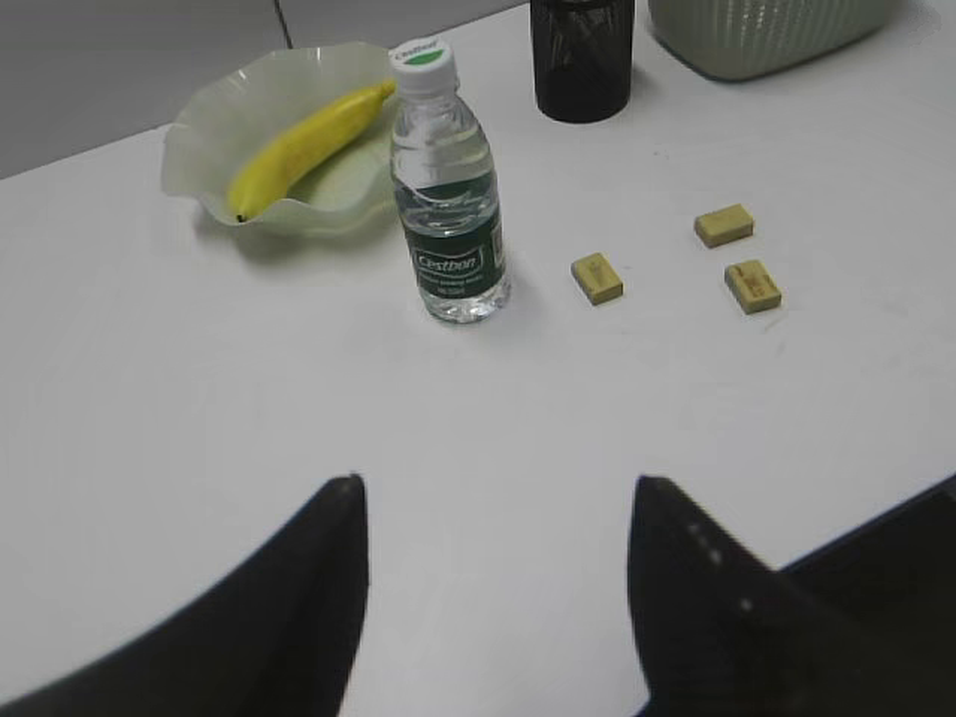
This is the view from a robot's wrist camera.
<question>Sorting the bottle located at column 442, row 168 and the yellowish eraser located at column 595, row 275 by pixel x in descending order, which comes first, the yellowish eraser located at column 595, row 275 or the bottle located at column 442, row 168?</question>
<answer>the yellowish eraser</answer>
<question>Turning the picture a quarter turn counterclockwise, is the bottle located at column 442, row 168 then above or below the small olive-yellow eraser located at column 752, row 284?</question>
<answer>below</answer>
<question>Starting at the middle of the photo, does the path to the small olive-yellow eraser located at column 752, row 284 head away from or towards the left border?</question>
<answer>away from</answer>
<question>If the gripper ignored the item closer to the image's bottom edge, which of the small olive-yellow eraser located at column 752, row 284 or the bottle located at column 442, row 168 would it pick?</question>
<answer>the bottle</answer>
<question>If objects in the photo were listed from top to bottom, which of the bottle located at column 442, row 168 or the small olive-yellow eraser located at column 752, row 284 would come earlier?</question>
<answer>the bottle</answer>
